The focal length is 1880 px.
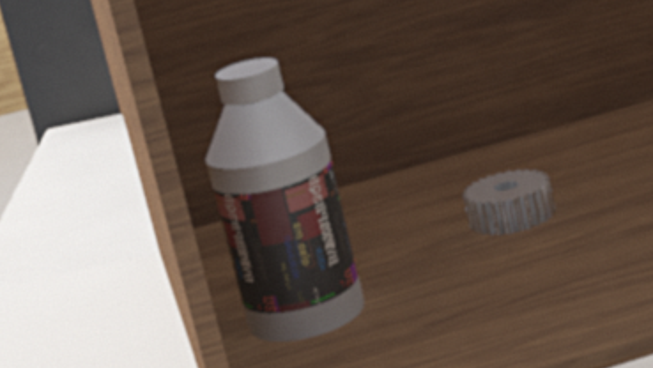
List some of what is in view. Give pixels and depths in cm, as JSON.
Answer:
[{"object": "bottle", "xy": [280, 209], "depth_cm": 89.3}]

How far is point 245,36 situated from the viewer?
1.080 metres

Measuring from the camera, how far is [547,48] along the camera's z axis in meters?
1.116

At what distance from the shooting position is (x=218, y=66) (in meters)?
1.082

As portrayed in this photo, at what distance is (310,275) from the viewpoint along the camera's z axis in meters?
0.905

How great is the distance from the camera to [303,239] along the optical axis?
35.40 inches

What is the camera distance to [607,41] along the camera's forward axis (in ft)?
3.682

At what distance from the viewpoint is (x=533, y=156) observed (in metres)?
1.089

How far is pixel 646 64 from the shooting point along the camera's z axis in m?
1.131
